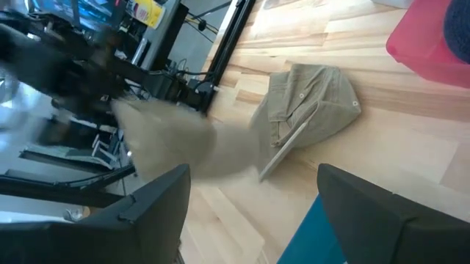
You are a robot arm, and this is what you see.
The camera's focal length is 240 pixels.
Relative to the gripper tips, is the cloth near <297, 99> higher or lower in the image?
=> higher
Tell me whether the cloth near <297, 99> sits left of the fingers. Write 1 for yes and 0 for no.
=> 0
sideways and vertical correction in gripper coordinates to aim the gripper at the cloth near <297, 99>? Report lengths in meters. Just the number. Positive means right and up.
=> 0.103, -0.034
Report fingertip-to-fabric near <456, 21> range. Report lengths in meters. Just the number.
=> 0.297
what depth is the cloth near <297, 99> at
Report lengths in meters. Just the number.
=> 0.416
